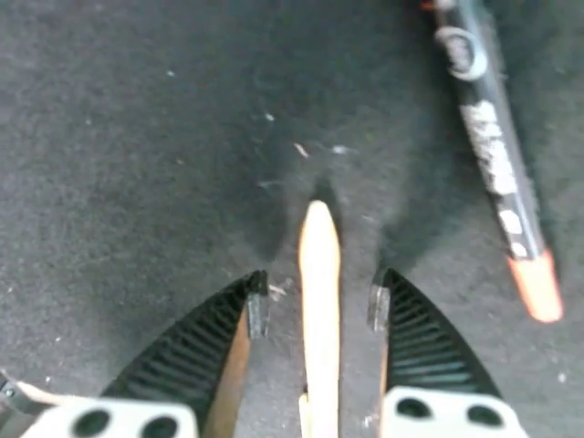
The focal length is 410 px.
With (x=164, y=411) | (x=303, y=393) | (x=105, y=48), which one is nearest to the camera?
(x=164, y=411)

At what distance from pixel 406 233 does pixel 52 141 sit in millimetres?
110

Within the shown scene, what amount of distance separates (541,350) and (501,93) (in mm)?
103

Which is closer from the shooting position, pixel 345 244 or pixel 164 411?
pixel 164 411

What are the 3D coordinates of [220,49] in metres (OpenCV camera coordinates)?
(-0.018, -0.041, 0.105)

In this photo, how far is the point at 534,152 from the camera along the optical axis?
0.113 meters

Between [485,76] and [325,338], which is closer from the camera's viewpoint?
[485,76]

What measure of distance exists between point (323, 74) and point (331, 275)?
61 millimetres

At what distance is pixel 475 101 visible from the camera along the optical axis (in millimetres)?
100

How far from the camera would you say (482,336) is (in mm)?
150

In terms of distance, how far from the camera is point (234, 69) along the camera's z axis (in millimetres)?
108

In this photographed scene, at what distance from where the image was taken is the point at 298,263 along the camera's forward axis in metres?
0.141

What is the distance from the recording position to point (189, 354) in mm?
94

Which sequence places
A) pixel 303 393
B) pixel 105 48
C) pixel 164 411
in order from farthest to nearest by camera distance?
1. pixel 303 393
2. pixel 105 48
3. pixel 164 411

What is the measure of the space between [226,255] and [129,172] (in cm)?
4.1

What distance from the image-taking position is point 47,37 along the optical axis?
10.6 centimetres

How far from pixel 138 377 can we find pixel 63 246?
0.074 m

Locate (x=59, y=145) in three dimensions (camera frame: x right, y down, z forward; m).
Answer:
(-0.068, -0.020, 0.122)

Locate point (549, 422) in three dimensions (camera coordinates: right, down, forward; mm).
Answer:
(107, 86, 169)

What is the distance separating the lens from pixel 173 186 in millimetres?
127

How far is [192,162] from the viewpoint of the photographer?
0.122 m

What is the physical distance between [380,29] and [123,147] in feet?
0.254
